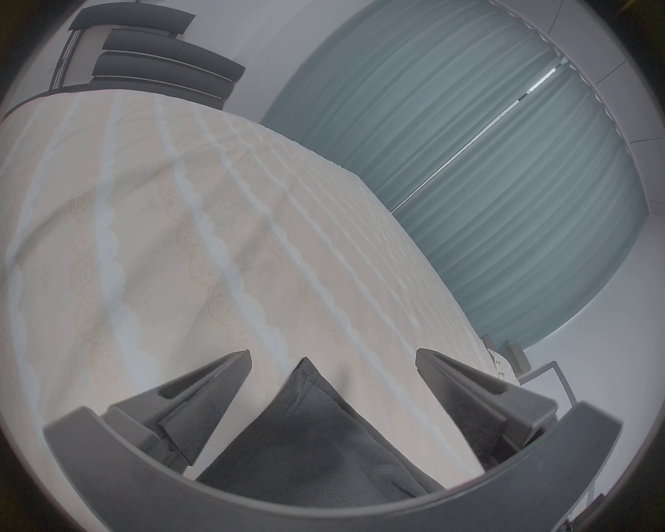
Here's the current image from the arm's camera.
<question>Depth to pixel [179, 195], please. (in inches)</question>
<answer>4.8 inches</answer>
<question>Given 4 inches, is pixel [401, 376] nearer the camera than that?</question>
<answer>no</answer>
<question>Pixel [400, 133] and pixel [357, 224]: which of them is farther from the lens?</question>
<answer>pixel [400, 133]</answer>
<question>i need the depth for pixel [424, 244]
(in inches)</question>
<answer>48.3 inches</answer>
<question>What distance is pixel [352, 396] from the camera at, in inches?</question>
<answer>5.0 inches</answer>
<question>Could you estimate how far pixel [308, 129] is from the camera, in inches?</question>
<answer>53.5 inches</answer>
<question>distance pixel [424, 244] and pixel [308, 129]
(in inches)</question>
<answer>54.7 inches</answer>
